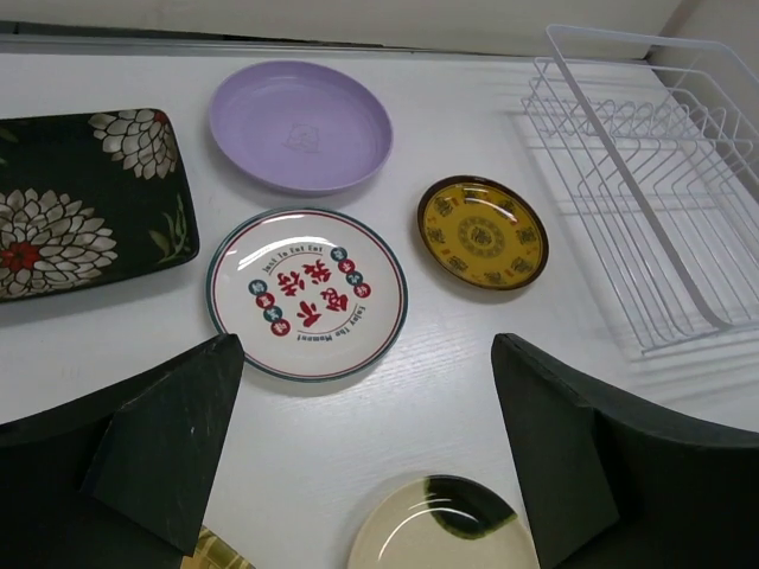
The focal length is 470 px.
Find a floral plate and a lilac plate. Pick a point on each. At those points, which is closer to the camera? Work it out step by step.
Floral plate: at (96, 202), depth ≈ 41.6 cm
Lilac plate: at (297, 123), depth ≈ 52.4 cm
Depths: 41.6 < 52.4
Closer to the camera: floral plate
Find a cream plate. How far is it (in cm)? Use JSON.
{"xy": [444, 522], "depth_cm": 35.6}
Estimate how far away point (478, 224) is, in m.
0.518
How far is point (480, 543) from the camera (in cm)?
35.3
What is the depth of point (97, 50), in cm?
52.0
